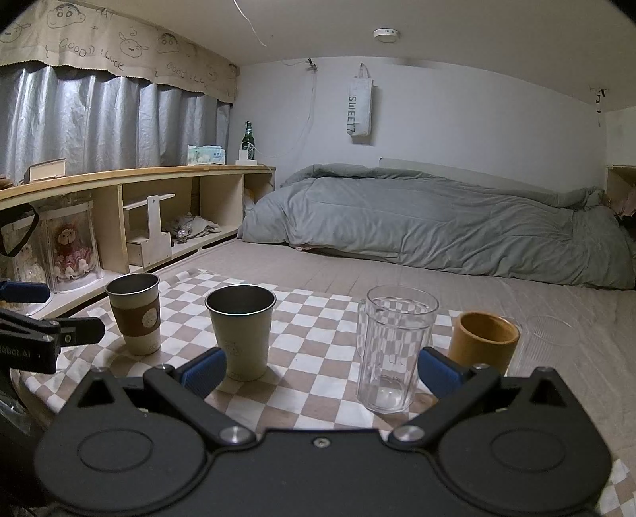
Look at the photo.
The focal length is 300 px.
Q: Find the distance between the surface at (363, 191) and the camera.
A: About 1236 mm.
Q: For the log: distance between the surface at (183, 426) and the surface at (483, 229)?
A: Straight line: 1252 mm.
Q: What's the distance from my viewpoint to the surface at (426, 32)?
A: About 885 mm from the camera.
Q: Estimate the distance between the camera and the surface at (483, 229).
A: Approximately 1083 mm.
